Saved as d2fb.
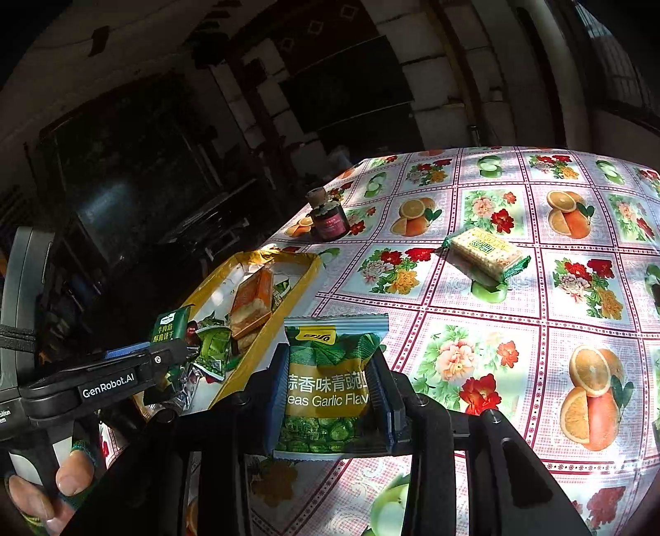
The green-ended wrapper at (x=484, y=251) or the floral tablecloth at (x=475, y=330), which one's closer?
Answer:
floral tablecloth
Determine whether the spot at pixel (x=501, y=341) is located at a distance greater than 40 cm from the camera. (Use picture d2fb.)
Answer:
No.
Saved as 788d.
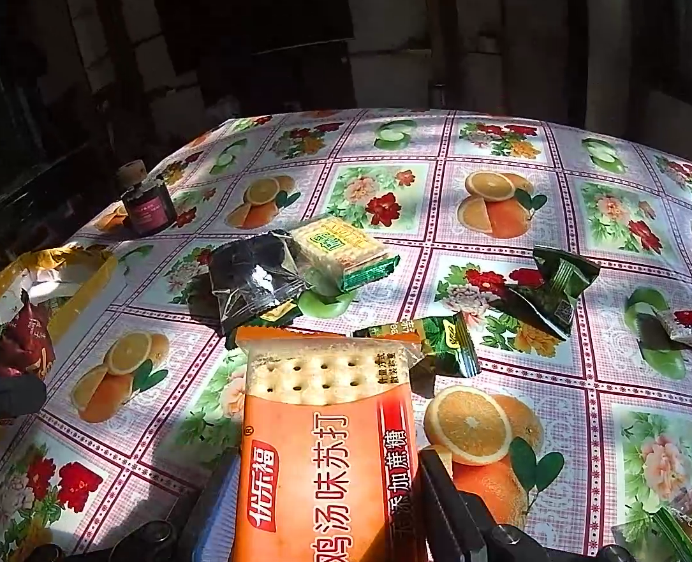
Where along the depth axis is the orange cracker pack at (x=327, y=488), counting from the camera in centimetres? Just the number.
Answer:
9.5
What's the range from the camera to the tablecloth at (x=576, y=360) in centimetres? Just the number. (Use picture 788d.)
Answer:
21.4
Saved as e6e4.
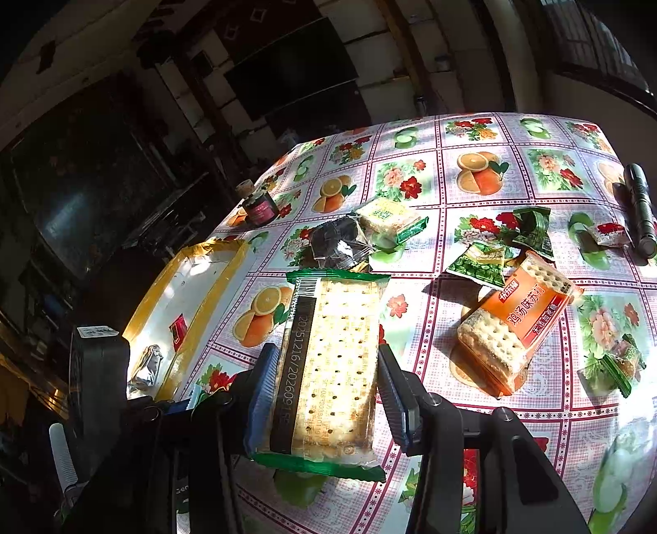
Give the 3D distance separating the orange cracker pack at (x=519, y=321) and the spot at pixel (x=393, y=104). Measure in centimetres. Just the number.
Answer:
242.8
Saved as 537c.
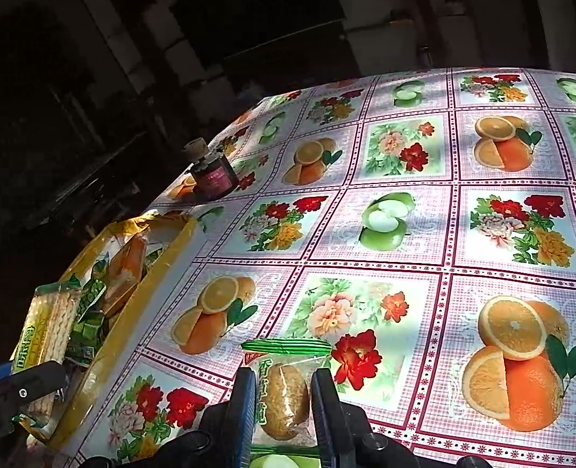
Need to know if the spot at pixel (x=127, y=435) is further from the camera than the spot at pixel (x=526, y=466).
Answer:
Yes.
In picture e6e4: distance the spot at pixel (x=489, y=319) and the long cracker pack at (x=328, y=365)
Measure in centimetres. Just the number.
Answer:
13.0
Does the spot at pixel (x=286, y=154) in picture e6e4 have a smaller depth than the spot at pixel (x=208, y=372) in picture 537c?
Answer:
No.
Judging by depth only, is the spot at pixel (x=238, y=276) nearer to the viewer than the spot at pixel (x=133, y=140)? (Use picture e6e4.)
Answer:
Yes.
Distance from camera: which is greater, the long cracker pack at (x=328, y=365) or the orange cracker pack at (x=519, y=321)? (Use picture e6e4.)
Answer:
orange cracker pack
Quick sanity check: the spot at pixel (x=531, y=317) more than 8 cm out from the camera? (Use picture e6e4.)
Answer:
Yes.
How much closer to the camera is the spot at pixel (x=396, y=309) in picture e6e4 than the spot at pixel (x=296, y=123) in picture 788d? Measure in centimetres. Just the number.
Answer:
32.7
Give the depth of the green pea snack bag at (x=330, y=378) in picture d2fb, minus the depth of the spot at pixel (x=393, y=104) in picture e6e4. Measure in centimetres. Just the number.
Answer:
-184.9
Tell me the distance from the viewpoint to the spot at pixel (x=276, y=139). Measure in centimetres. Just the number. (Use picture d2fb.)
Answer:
265.3
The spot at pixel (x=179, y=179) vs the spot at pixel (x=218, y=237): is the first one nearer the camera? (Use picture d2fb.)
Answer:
No.
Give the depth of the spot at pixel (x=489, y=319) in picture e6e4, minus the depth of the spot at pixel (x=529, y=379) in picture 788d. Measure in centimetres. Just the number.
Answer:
-4.9
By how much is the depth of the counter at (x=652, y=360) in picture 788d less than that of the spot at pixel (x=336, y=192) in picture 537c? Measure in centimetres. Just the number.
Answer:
16.8
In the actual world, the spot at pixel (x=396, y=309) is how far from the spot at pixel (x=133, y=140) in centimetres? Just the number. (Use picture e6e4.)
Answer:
384.4
